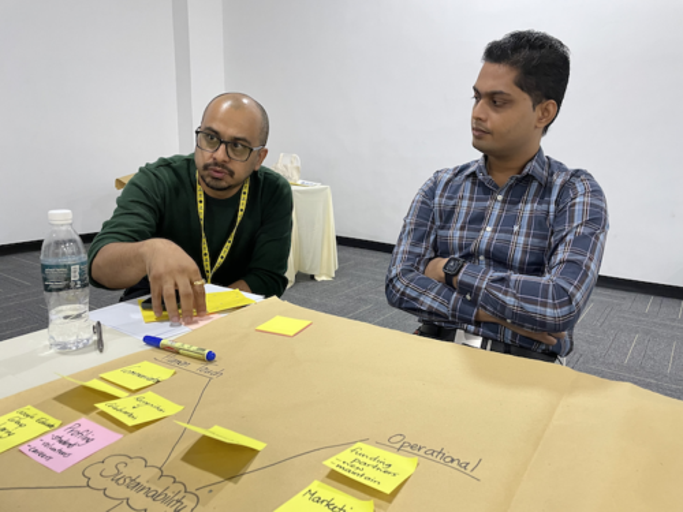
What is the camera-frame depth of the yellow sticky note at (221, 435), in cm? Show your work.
Edge pixels: (176, 421), (262, 449)
True size parallel to the image plane ~ 11.0 cm
Size in the image = sqrt((262 - 176)**2 + (449 - 421)**2) = 90 px
Focal length ~ 480 px
Depth = focal length * true size / size in the image = 480 * 11.0 / 90 = 58.7 cm
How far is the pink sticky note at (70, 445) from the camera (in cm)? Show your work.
Edge pixels: (19, 448), (121, 434)
True size parallel to the image plane ~ 12.6 cm
Size in the image = sqrt((121 - 19)**2 + (448 - 434)**2) = 103 px
Depth = focal length * true size / size in the image = 480 * 12.6 / 103 = 58.7 cm
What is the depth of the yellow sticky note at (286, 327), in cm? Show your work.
Edge pixels: (255, 329), (311, 322)
True size parallel to the image plane ~ 11.3 cm
Size in the image = sqrt((311 - 255)**2 + (329 - 322)**2) = 56 px
Depth = focal length * true size / size in the image = 480 * 11.3 / 56 = 96.9 cm
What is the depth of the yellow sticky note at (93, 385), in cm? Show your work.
Edge pixels: (56, 373), (126, 396)
True size parallel to the image plane ~ 10.8 cm
Size in the image = sqrt((126 - 56)**2 + (396 - 373)**2) = 74 px
Depth = focal length * true size / size in the image = 480 * 10.8 / 74 = 70.1 cm
